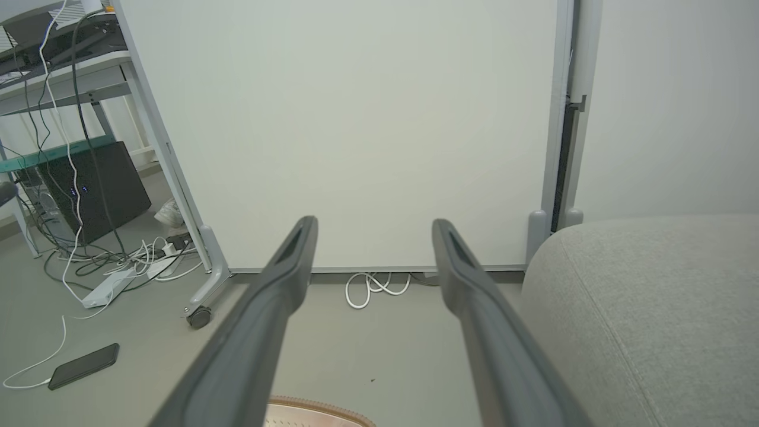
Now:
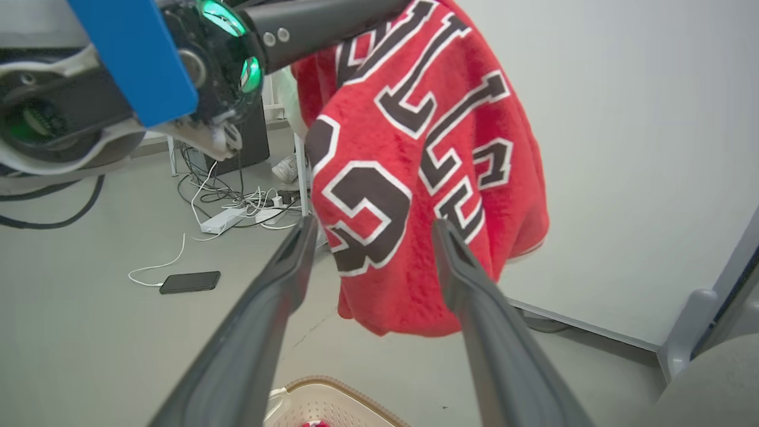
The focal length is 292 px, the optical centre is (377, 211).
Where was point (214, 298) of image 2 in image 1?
[122, 370]
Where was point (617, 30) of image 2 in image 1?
[409, 26]
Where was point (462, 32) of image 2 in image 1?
moved
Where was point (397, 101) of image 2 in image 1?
moved
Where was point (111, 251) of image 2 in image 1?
out of view
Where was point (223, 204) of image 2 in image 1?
[105, 271]
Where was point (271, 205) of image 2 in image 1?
[163, 255]
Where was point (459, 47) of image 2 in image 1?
moved
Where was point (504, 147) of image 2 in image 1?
moved
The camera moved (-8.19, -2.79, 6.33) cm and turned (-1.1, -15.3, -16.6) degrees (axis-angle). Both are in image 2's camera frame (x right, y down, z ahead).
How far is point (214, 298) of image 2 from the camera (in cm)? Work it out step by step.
In image 1: (122, 370)
Lens distortion: too large to triangulate
Depth by eye ≈ 84.4 cm
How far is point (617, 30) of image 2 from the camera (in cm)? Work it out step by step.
In image 1: (409, 26)
Lens distortion: too large to triangulate
Depth by eye ≈ 46.5 cm
